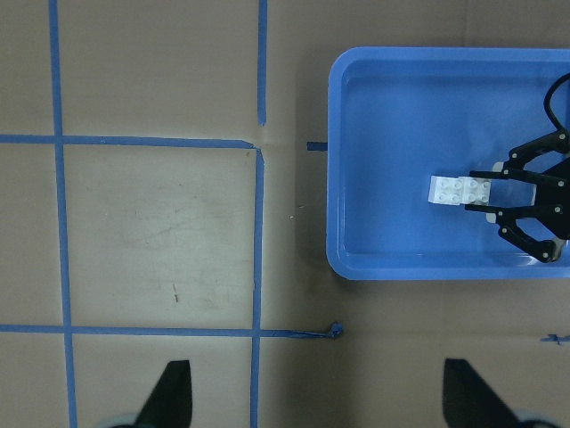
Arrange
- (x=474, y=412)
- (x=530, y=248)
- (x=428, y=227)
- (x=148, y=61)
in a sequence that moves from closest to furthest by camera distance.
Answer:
(x=474, y=412), (x=530, y=248), (x=148, y=61), (x=428, y=227)

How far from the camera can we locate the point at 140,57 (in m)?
0.482

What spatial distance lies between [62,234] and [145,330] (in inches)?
6.24

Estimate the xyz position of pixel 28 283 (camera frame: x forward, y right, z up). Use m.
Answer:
(0.519, -0.327, -0.085)

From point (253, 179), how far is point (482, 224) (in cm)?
29.1

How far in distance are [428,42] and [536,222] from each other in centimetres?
25.9

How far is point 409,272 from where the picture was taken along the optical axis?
1.621 feet

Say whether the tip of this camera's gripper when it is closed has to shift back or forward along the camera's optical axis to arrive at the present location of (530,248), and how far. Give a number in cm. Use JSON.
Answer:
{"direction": "forward", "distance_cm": 26.5}

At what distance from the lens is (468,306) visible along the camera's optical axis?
535 millimetres

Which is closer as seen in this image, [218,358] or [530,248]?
[530,248]

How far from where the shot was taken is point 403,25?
482mm

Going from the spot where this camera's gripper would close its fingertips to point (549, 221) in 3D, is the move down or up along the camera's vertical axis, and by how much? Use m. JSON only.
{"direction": "up", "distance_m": 0.052}

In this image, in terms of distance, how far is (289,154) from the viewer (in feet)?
1.648

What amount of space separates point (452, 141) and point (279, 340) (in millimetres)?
331

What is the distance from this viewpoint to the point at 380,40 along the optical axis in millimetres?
485

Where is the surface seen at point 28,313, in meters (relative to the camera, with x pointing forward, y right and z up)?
(0.525, -0.329, -0.124)

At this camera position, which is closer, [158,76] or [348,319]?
[158,76]

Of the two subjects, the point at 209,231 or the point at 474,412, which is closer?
the point at 474,412

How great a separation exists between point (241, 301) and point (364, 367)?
0.606ft

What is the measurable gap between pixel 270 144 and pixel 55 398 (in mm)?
435

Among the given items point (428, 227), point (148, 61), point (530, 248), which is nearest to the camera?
point (530, 248)

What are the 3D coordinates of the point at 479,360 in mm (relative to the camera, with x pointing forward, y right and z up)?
(547, 255, -192)

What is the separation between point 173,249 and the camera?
51.7 cm

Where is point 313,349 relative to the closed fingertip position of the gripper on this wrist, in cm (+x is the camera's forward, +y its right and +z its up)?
(38.0, 2.1, -11.8)

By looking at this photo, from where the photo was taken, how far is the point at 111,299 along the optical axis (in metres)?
0.525

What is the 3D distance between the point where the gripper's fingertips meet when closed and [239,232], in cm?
36.4

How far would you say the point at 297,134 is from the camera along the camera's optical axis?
0.499 metres
